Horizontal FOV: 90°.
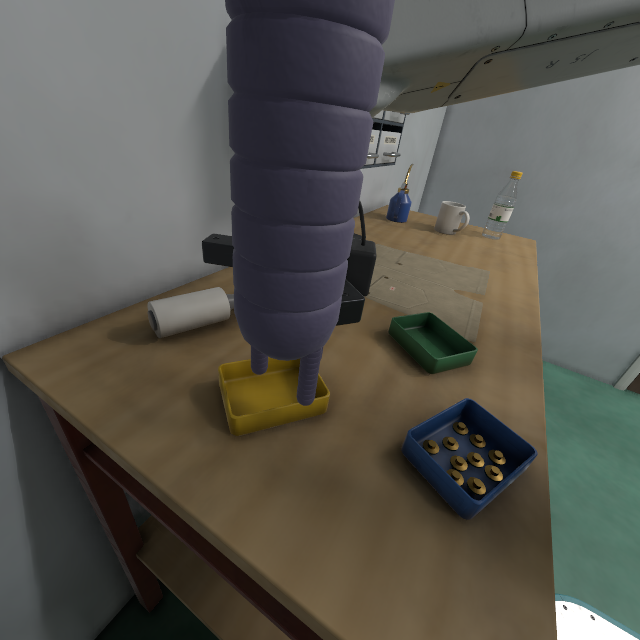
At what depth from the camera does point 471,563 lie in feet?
0.839

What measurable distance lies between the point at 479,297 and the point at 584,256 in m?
1.429

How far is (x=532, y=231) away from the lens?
171.8 cm

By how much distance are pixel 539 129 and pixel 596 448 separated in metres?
1.506

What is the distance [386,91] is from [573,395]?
2099 millimetres

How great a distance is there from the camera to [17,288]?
1.235ft

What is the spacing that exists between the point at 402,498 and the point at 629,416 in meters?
2.032

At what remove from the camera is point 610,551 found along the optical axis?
105.2cm

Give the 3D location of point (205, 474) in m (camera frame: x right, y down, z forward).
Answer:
(-0.104, 0.141, 0.290)

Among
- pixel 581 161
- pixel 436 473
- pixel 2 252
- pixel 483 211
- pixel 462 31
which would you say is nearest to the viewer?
pixel 462 31

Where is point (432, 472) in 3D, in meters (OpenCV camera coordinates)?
(0.106, 0.144, 0.300)

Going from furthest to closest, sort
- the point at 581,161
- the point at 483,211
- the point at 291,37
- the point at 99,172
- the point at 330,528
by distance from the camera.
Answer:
the point at 483,211 > the point at 581,161 > the point at 99,172 > the point at 330,528 > the point at 291,37

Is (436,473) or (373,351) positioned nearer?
(436,473)

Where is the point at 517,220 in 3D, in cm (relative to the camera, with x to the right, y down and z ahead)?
(107.4, -54.1, 173.1)

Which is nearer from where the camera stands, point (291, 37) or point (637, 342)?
point (291, 37)

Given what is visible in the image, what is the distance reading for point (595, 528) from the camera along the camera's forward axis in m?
1.111

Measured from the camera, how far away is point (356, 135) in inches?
1.34

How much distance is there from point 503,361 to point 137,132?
2.047 ft

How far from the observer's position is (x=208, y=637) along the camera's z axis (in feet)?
2.525

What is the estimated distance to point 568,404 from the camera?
164.4 centimetres

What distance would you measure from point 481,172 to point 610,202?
1.967 feet

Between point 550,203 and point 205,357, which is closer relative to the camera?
point 205,357

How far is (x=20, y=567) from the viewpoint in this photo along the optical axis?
1.680ft
